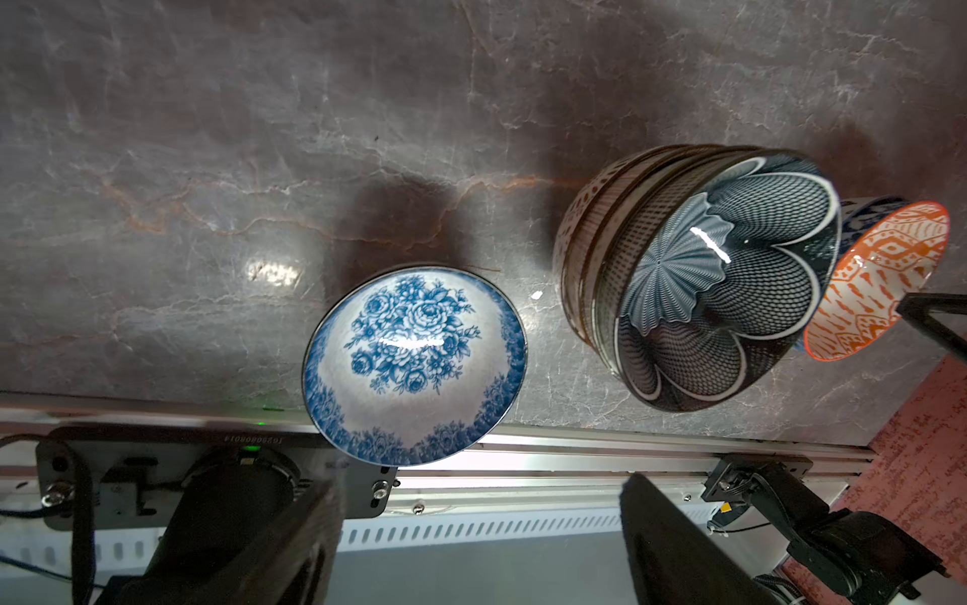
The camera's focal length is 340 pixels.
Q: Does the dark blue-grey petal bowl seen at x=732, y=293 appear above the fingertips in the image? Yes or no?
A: Yes.
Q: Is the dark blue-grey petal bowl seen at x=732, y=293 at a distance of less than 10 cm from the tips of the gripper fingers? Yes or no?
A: No.
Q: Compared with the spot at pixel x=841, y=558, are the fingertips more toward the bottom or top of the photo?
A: Top.
